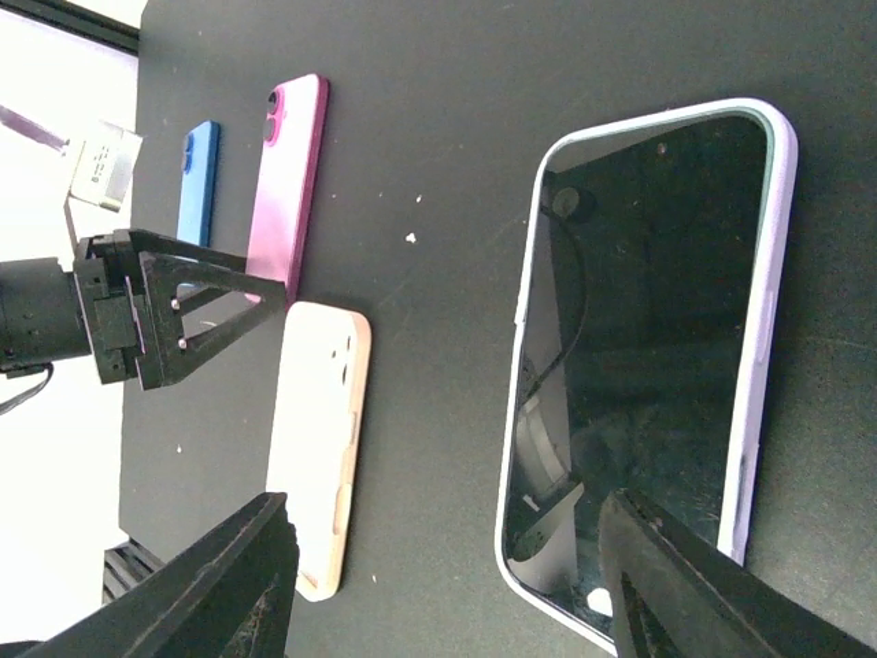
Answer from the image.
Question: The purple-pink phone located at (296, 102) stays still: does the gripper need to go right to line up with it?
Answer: No.

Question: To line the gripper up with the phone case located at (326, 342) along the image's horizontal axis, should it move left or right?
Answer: Left.

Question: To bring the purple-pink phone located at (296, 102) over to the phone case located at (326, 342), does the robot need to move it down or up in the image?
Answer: Down.

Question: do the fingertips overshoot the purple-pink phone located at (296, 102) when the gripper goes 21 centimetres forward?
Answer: No.

